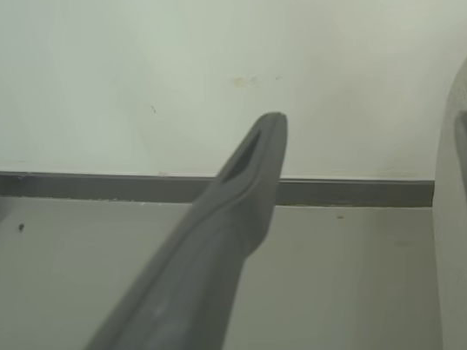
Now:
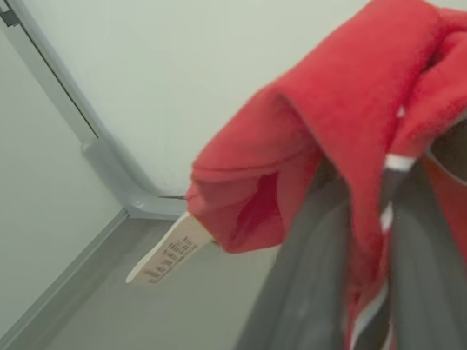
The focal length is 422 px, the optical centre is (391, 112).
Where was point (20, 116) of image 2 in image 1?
out of view
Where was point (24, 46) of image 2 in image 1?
out of view
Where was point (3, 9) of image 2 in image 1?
out of view
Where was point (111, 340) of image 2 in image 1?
out of view
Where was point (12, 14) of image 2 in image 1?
out of view
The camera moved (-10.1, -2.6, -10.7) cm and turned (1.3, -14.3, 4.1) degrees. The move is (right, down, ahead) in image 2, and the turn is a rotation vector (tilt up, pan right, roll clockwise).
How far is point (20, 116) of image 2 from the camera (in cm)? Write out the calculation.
In image 1: out of view, so can't triangulate
Estimated depth ≈ 67.7 cm
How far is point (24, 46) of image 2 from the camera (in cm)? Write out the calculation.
In image 1: out of view, so can't triangulate
Estimated depth ≈ 68.8 cm
